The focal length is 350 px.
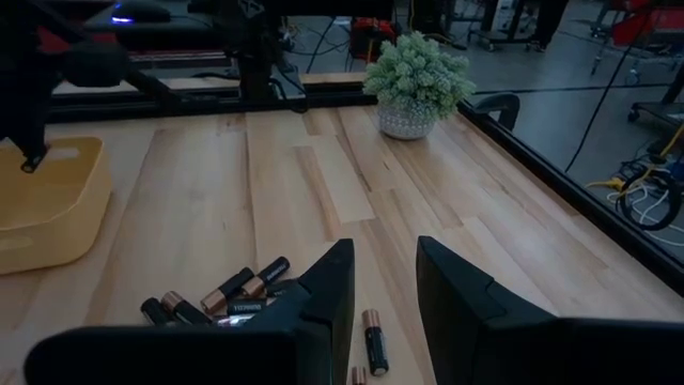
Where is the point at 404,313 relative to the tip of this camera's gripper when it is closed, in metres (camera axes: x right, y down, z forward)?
(0.040, 0.083, 0.188)

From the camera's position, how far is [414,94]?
1.584ft

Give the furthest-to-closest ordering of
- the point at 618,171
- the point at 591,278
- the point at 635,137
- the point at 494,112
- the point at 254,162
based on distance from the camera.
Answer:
1. the point at 635,137
2. the point at 618,171
3. the point at 494,112
4. the point at 254,162
5. the point at 591,278

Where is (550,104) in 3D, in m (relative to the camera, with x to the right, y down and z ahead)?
(1.738, -0.761, 2.929)

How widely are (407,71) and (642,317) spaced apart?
1.197ft

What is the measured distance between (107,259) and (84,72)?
16.8 cm

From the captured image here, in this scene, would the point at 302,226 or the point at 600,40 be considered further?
the point at 600,40

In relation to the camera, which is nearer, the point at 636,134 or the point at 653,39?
the point at 636,134

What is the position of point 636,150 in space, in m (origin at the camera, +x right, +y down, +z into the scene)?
(1.959, -0.297, 2.324)

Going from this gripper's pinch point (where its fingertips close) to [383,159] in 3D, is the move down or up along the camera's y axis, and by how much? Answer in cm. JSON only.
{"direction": "up", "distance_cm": 6.7}

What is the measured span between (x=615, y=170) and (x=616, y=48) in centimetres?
223.4

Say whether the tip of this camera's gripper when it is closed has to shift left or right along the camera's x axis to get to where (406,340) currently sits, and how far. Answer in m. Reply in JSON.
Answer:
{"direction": "right", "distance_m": 0.038}

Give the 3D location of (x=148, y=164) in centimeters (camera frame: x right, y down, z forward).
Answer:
(-26.0, -4.0, 45.6)

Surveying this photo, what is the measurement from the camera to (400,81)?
466mm

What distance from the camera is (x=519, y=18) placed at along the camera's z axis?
4.00 metres

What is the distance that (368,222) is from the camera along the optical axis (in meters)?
0.39

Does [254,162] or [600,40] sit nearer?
[254,162]

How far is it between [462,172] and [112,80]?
0.41 m

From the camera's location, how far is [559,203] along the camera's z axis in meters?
0.44

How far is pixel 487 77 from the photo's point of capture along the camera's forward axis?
11.059 feet

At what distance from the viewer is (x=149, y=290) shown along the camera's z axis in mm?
302

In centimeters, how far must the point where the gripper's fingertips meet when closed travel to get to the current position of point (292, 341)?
7.3

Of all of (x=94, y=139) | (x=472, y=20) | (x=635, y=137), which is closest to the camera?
(x=94, y=139)

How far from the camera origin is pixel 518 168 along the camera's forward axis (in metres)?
0.50

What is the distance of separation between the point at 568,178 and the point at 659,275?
0.494 ft

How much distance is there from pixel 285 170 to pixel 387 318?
0.24 meters

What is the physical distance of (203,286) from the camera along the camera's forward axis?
308 mm
